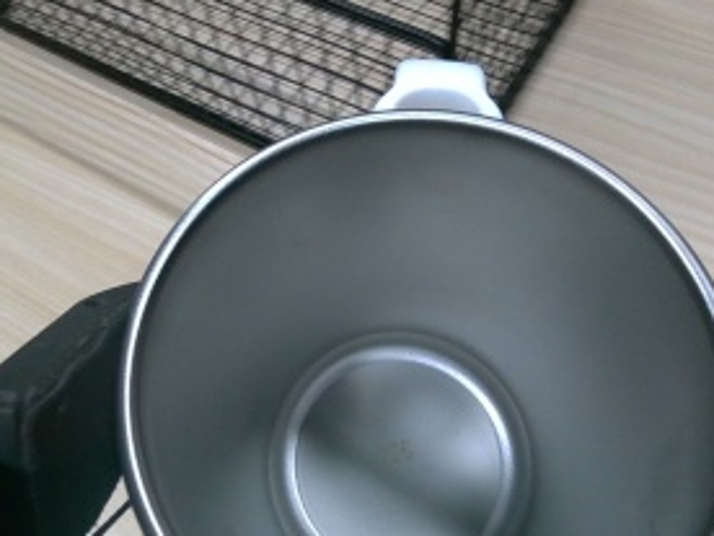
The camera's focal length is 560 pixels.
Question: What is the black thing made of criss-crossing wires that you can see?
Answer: A black wire mesh basket or rack

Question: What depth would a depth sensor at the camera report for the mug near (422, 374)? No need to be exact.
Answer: 11 cm.

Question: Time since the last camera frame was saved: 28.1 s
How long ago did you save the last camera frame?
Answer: 28.1 s

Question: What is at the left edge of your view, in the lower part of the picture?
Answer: It is a dark, angular object with a dull surface, partly cut off by the edge of the picture.

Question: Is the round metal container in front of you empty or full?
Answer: Empty

